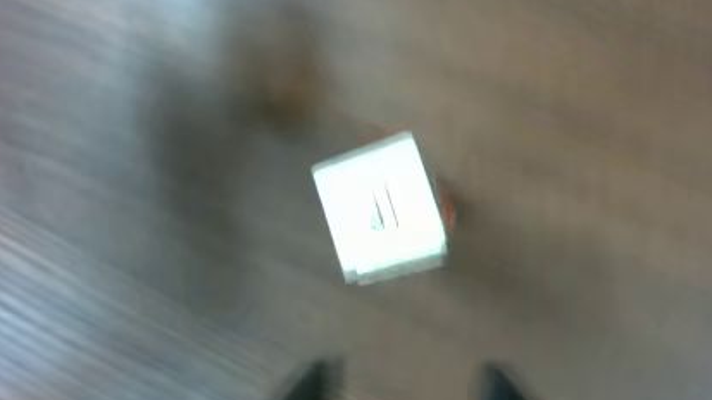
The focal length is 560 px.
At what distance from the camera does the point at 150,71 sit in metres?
0.339

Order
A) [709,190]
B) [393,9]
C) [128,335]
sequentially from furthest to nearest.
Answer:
1. [128,335]
2. [393,9]
3. [709,190]

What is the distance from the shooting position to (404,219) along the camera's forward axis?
15.3 centimetres

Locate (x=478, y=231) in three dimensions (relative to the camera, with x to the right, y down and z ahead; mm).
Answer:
(66, 17, 295)

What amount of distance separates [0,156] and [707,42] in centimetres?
41.2

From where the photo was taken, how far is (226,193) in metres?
0.326

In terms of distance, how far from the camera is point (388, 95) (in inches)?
12.14

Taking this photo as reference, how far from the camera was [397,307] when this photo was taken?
303 millimetres

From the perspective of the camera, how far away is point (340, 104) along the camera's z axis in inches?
12.36

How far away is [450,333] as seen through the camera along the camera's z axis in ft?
0.973

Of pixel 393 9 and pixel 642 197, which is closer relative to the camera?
pixel 642 197

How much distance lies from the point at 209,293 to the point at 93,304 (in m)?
0.072

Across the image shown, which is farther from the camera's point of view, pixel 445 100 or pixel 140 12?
pixel 140 12

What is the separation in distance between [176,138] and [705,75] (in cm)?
29.4

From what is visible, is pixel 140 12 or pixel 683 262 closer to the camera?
pixel 683 262

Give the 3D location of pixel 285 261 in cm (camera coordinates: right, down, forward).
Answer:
(-3.8, 3.4, 31.7)

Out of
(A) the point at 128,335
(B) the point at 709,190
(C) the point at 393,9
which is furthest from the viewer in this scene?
(A) the point at 128,335

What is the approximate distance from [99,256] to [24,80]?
119 millimetres

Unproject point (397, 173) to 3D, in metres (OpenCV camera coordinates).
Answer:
(0.012, -0.007, 0.154)

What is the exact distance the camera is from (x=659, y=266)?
10.83 inches

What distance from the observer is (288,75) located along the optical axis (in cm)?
32.1

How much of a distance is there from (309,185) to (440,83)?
0.092 meters

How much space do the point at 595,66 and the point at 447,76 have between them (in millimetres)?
79
